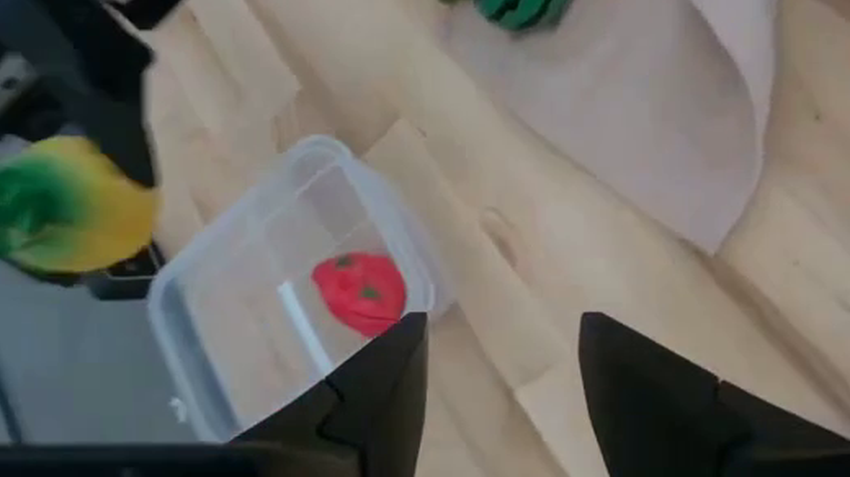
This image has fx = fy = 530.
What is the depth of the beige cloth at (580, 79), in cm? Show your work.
Physical size ~ 17.5 cm
Edges: (466, 67), (768, 100)
Size in the image = sqrt((768 - 466)**2 + (100 - 67)**2) = 304 px
Distance = focal length * physical size / size in the image = 530 * 17.5 / 304 = 30.5 cm
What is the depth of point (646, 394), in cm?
7.7
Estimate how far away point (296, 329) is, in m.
0.388
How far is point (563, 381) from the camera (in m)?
0.308
